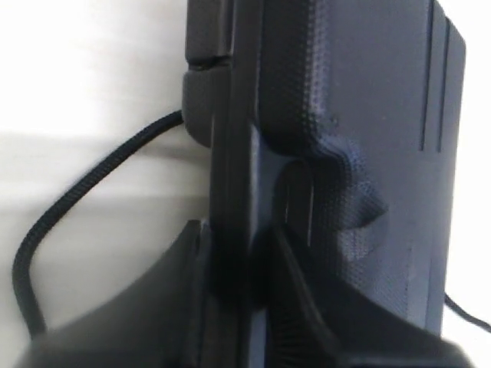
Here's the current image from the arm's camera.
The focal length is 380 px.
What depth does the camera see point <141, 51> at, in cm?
21.1
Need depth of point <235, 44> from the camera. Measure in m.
0.108
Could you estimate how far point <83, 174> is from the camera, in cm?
19.7
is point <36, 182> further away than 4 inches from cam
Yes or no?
yes
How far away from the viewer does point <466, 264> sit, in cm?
38.8
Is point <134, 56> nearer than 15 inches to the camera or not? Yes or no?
yes
